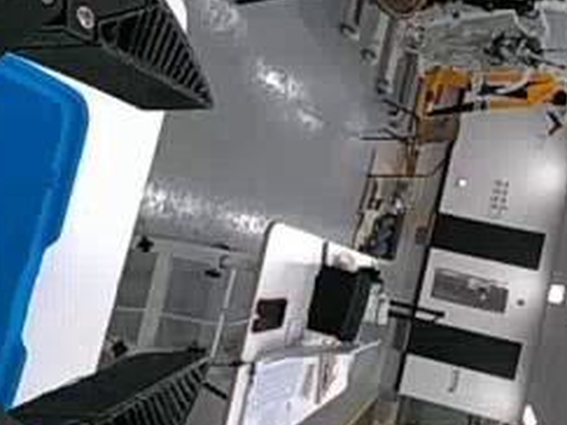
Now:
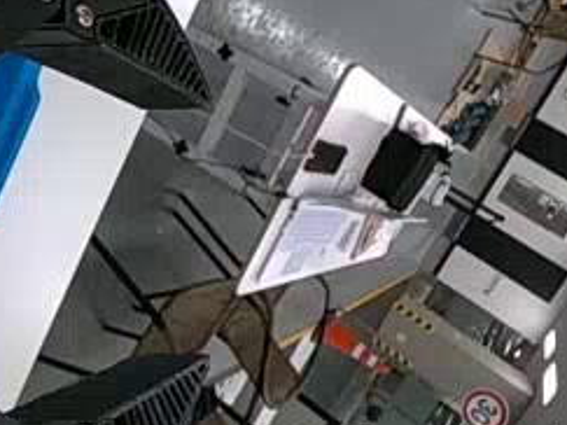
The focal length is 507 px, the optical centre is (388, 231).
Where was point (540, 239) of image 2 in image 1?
[482, 321]
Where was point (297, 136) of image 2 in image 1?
[227, 300]
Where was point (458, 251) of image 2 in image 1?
[411, 358]
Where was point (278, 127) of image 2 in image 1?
[207, 296]
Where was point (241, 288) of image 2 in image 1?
out of view
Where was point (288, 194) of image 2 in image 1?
[243, 361]
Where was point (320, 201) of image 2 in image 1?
[274, 357]
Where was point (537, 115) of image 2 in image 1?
[440, 210]
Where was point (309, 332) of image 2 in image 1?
out of view
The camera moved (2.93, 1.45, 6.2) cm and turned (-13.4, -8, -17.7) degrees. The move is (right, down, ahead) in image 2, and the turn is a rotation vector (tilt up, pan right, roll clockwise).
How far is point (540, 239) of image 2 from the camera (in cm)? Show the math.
Same point in image 1: (482, 321)
Lens distortion: small
Corrected for the turn = (482, 321) rotated by (13.4, 8, 17.7) degrees = (540, 240)
Shift in y = 240 - 239 = 1 px, too small to triangulate
Estimated depth ≈ 880.8 cm
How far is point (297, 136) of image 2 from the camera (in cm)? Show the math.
Same point in image 1: (227, 300)
Lens distortion: small
Corrected for the turn = (227, 300) rotated by (13.4, 8, 17.7) degrees = (306, 142)
Shift in x = 306 - 297 = 9 px, too small to triangulate
Estimated depth ≈ 231.6 cm
